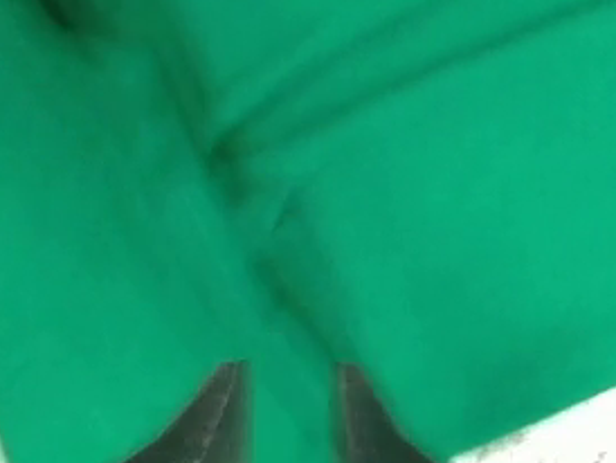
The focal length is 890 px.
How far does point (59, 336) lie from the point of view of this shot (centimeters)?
22.6 centimeters
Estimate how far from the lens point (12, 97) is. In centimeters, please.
22.5 centimeters
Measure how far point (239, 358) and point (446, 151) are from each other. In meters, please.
0.077 meters
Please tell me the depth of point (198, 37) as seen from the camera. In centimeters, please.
22.7 centimeters
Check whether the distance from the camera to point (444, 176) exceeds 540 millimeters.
no
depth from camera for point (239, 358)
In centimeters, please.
23.8 centimeters
